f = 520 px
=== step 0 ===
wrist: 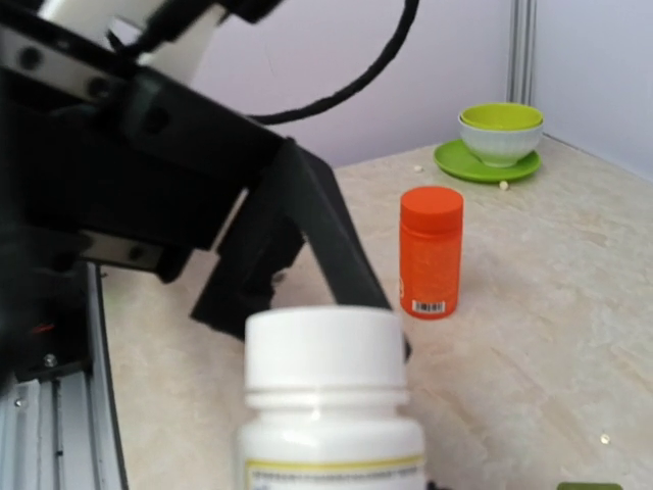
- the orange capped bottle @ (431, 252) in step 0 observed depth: 411 millimeters
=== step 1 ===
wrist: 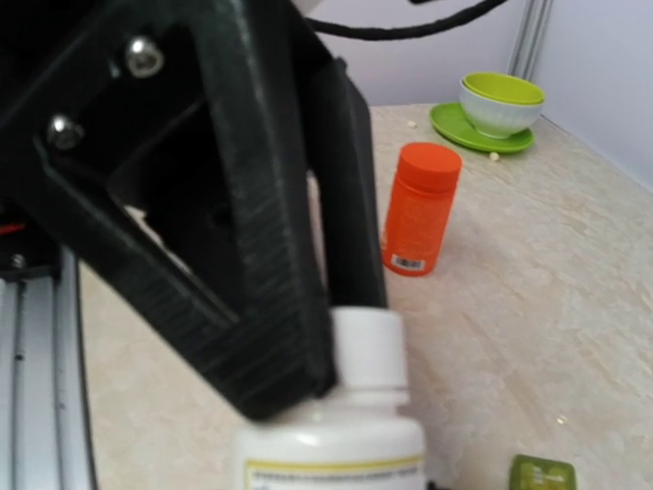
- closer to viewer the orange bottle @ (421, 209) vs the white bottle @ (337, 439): the white bottle
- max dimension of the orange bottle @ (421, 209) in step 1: 115 millimeters
